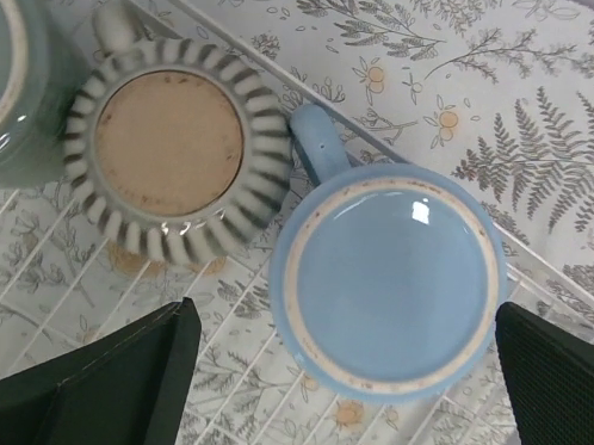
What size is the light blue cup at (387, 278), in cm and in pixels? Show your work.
Real size ≈ 9.9 cm
Edge pixels: (370, 399), (404, 164)
Size in pixels = √((404 − 370)² + (399 − 164)²) = 237 px
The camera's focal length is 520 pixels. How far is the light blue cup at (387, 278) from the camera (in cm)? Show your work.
Distance from the camera = focal length × real size ÷ size in pixels = 520 × 9.9 ÷ 237 = 21.7 cm
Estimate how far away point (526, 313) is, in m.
0.13
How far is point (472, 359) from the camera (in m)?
0.22
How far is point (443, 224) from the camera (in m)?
0.21
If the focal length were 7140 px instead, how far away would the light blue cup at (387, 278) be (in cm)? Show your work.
Distance from the camera = focal length × real size ÷ size in pixels = 7140 × 9.9 ÷ 237 = 298.3 cm
